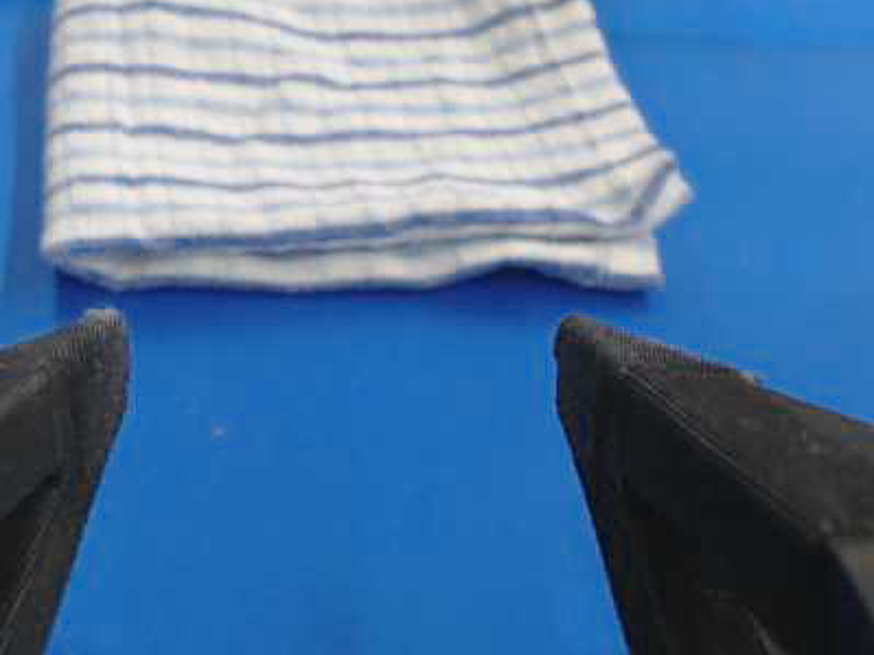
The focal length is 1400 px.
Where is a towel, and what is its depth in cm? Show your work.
Pixel: (351, 112)
Edge pixels: (47, 116), (640, 116)
Span in pixels = 640 - 47 = 593 px
Actual span ~ 18.2 cm
Distance from the camera = focal length * actual span / span in pixels = 1400 * 18.2 / 593 = 43.0 cm
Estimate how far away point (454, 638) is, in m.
0.317
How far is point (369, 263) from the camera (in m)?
0.391
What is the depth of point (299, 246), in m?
0.385
